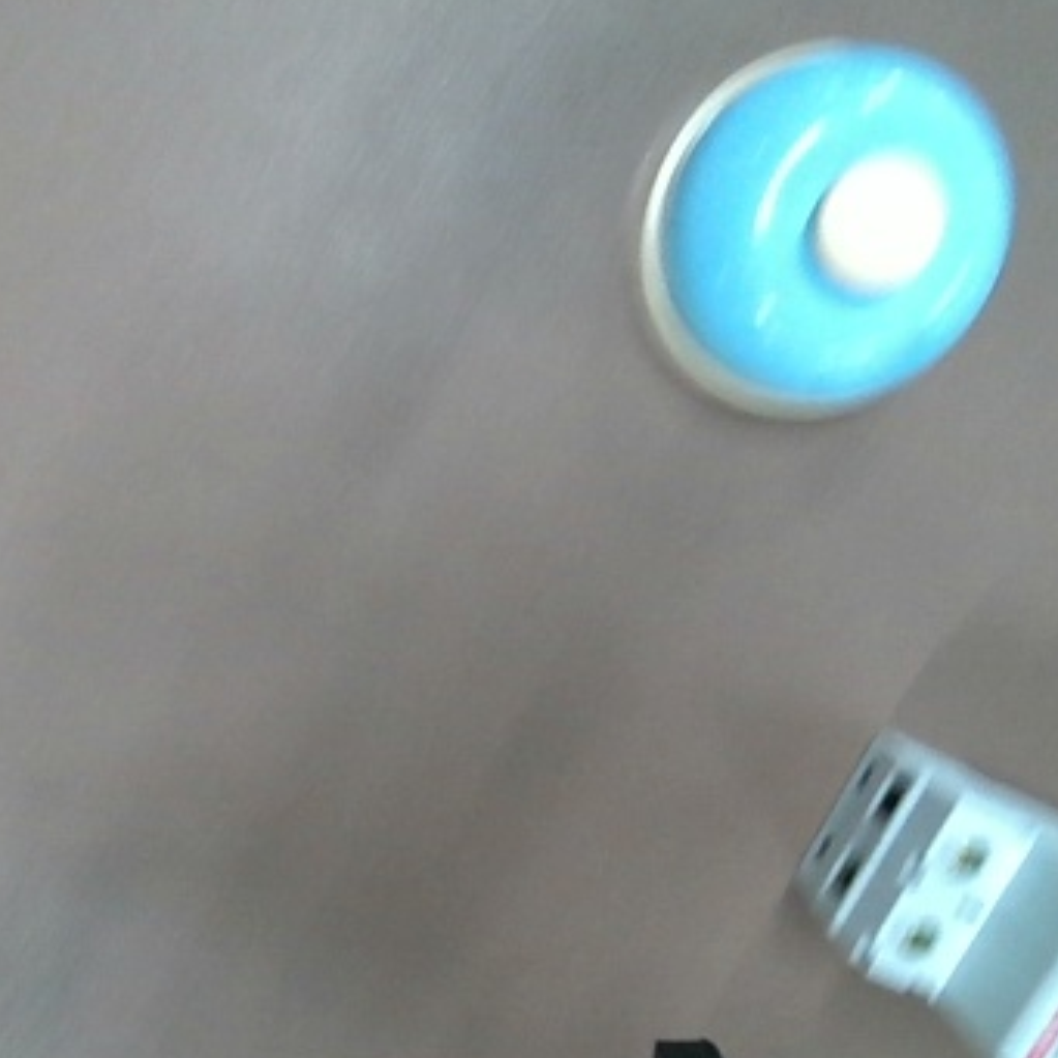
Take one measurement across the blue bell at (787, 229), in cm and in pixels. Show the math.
Physical span ≈ 6.2 cm
Edge pixels: (643, 229), (1009, 229)
Apparent span = 1009 − 643 = 366 px
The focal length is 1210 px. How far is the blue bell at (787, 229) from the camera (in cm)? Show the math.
Distance from the camera = focal length × physical span / apparent span = 1210 × 6.2 / 366 = 20.5 cm
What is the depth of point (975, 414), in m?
0.238
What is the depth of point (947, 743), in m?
0.254
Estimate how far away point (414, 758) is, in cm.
25.5
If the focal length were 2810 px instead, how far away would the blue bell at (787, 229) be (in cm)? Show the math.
Distance from the camera = focal length × physical span / apparent span = 2810 × 6.2 / 366 = 47.6 cm
